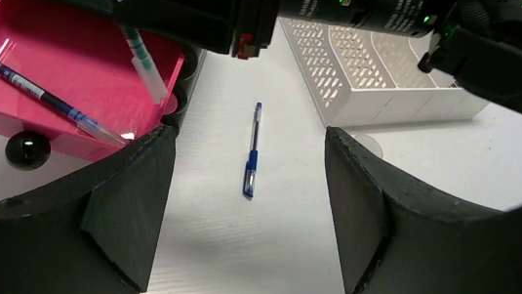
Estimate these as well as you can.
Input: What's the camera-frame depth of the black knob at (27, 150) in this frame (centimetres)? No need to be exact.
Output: 29 cm
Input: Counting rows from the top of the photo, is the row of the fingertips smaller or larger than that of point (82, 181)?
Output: smaller
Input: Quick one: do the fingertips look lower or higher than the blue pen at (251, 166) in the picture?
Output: higher
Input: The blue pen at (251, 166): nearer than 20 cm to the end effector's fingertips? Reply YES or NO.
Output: NO
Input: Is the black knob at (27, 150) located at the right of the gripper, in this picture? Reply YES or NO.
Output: NO
